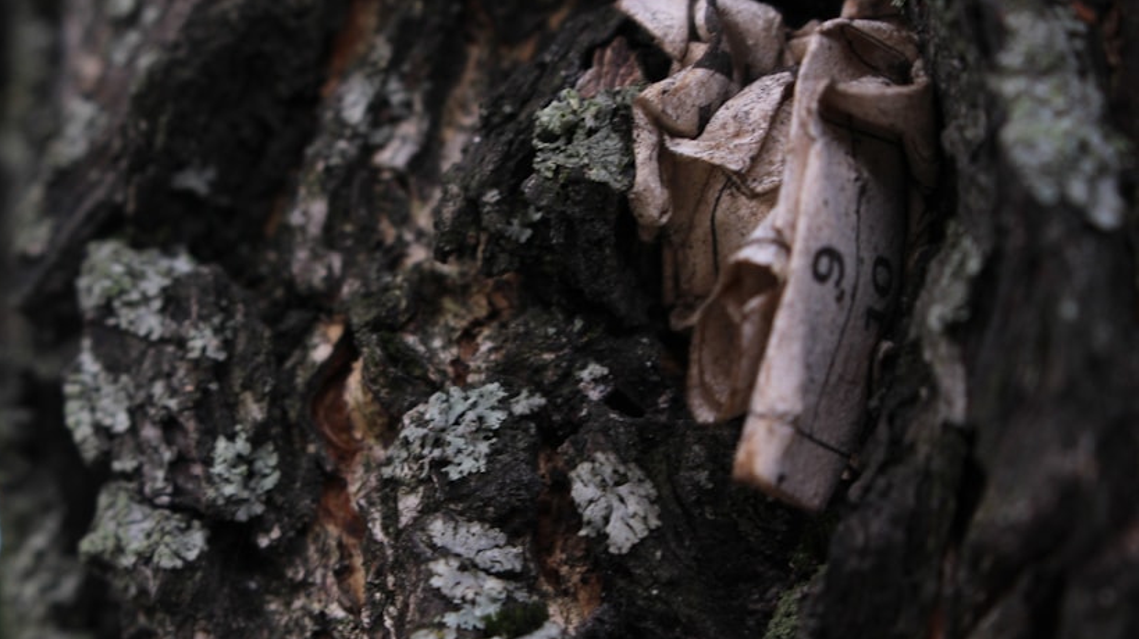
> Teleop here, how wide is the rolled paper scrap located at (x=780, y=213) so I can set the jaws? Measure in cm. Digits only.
3.5
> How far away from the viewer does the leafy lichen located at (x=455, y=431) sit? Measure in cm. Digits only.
24.7
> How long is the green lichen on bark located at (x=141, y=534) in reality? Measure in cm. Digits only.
1.5
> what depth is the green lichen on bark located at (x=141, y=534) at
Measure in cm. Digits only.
25.8
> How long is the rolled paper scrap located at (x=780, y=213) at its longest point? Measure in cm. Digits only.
5.8
